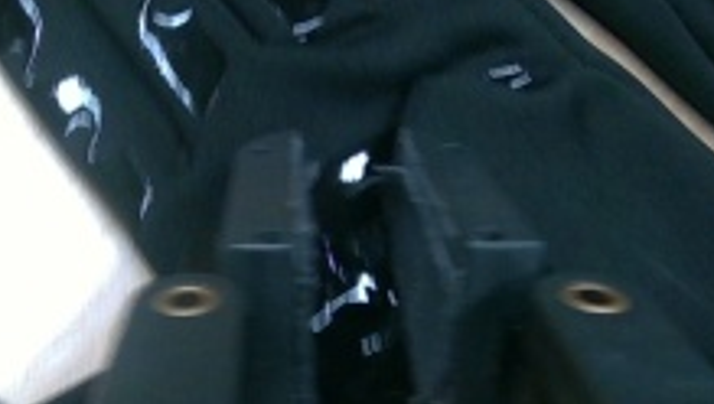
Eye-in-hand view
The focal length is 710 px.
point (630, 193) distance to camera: 15.0cm.
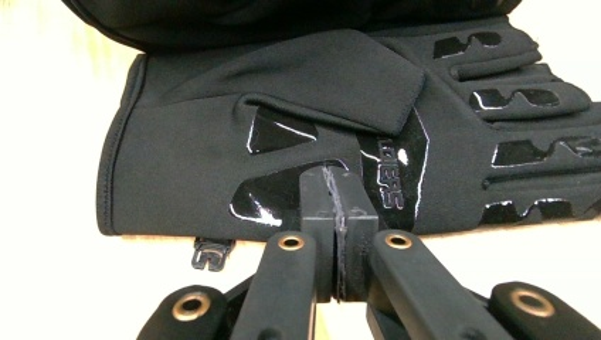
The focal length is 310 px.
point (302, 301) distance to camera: 5.3cm.
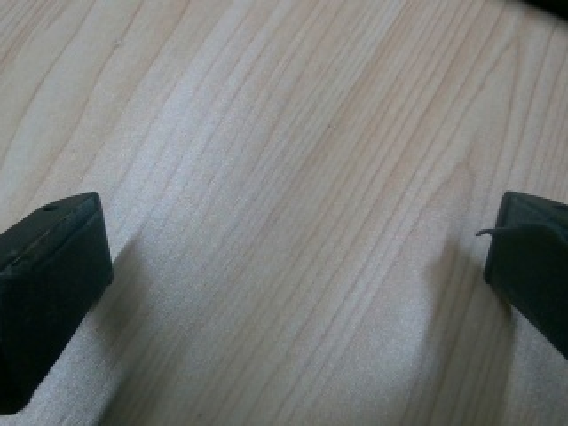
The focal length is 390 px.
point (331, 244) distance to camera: 10.3cm.
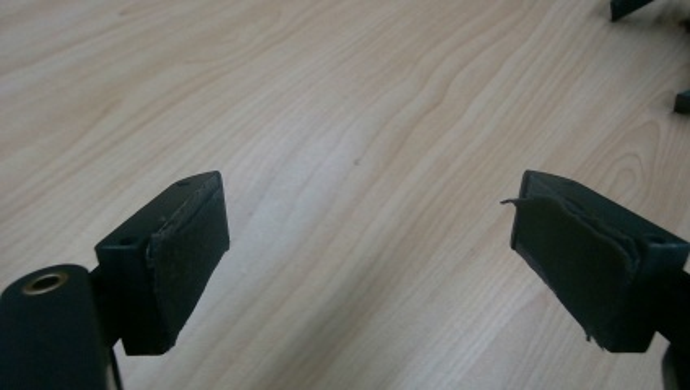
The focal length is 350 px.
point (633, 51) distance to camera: 28.5cm.
